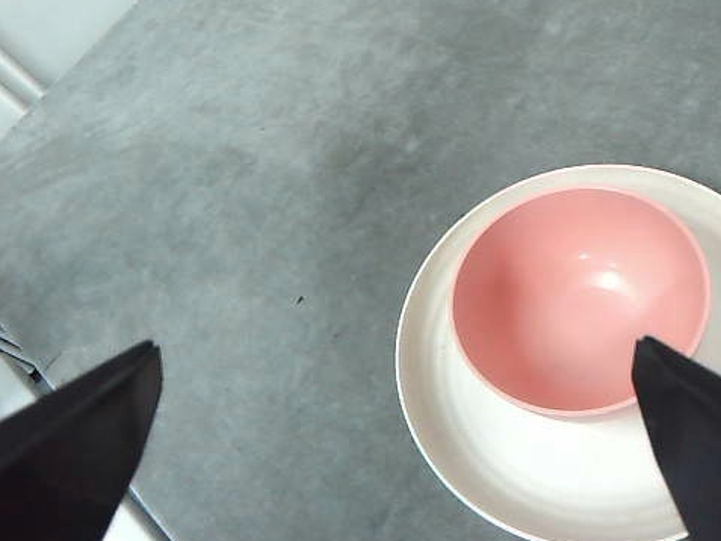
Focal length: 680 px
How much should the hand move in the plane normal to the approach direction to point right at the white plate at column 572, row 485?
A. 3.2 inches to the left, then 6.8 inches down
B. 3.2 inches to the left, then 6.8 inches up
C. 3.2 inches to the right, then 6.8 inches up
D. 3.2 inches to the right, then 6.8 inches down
D
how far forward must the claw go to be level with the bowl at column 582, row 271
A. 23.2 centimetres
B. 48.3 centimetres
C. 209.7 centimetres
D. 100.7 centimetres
A
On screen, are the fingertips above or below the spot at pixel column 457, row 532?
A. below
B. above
B
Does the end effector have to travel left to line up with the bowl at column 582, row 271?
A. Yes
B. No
B
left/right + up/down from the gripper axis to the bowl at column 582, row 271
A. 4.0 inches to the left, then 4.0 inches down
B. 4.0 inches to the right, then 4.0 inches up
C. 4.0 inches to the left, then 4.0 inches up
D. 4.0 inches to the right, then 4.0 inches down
D
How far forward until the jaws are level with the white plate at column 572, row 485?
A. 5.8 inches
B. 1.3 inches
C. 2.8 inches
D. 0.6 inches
A
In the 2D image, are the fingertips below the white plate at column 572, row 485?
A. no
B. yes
A
